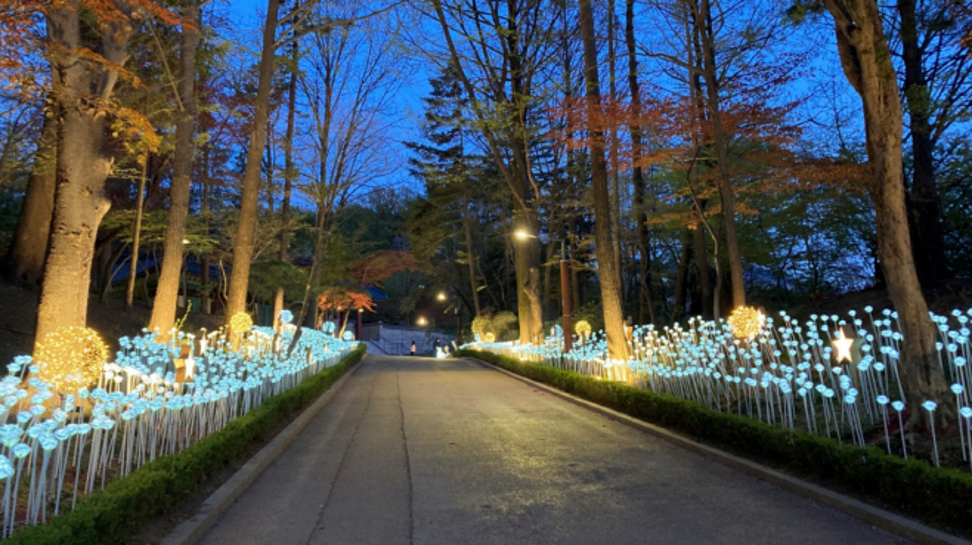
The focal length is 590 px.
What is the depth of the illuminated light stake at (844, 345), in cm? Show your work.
Opposite edges: (841, 328), (841, 362)
Real span ≈ 35.6 cm
Apparent span = 362 − 328 = 34 px
Distance = focal length × real span ÷ apparent span = 590 × 35.6 ÷ 34 = 617.8 cm
